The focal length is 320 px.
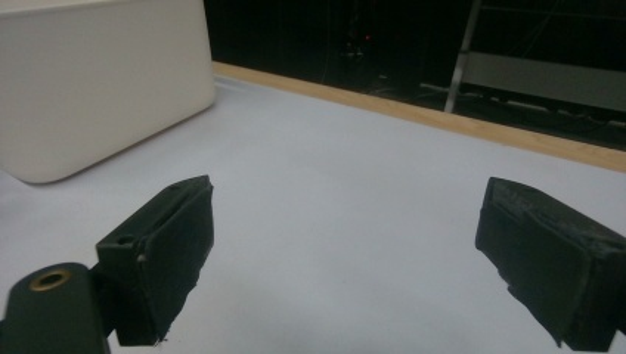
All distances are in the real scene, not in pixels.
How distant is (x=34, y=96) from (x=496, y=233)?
0.338 metres

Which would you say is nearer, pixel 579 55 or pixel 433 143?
pixel 433 143

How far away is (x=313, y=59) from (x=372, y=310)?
1509 millimetres

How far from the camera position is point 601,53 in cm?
138.8

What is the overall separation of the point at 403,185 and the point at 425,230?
0.060m

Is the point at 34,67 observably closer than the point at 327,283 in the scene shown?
No

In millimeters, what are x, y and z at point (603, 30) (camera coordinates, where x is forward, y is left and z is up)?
(1349, -1231, 623)

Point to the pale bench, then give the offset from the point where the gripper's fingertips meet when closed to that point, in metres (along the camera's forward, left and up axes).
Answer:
[355, 192], offset (0.190, -0.032, -0.006)

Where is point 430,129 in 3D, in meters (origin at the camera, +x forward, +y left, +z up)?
(0.401, -0.149, 0.061)

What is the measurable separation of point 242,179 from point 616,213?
1.112ft

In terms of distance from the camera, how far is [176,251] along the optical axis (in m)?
0.073

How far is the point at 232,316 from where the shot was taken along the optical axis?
20.6cm

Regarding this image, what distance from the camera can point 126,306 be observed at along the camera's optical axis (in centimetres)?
6.4

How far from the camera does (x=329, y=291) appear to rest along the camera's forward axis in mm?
220

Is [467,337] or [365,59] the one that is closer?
[467,337]

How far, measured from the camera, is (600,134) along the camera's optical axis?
1.666 metres

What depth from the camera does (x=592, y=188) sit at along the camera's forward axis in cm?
30.6

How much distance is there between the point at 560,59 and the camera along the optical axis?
144.3cm
